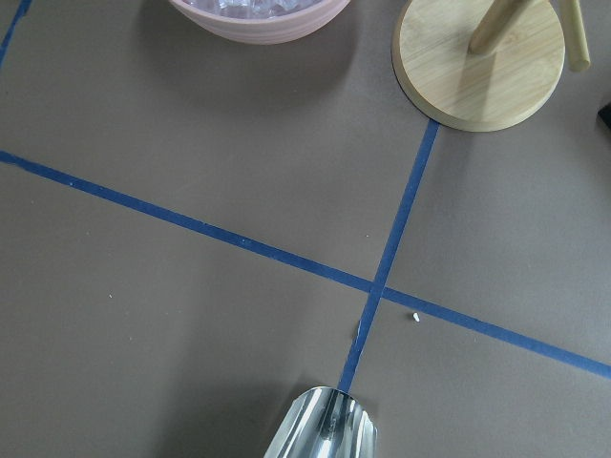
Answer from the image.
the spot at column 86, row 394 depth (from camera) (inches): 14.8
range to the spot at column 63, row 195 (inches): 15.5
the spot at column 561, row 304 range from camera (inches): 14.7
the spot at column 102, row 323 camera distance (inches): 15.0
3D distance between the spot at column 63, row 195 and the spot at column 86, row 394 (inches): 6.9
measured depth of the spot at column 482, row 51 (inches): 14.9
